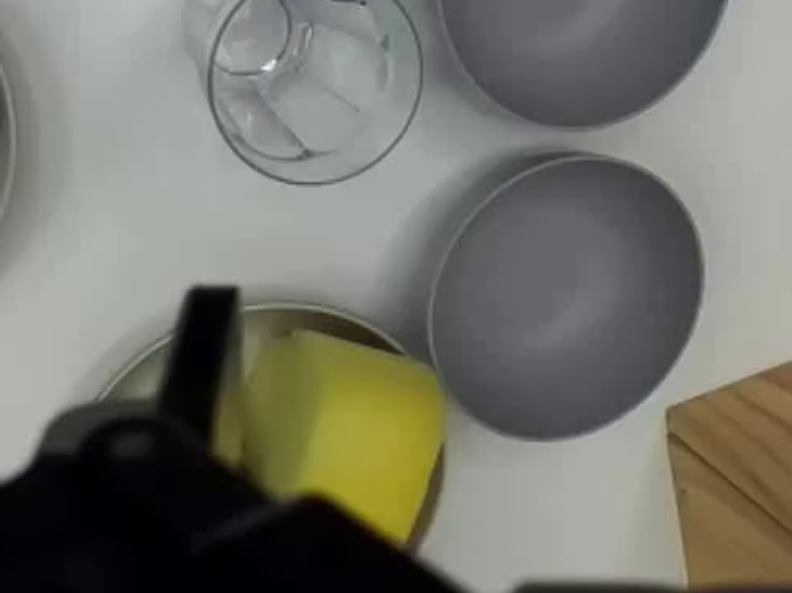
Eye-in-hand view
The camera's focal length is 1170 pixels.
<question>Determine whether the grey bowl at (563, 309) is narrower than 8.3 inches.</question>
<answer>yep</answer>
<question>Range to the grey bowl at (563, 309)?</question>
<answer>72.3 centimeters</answer>
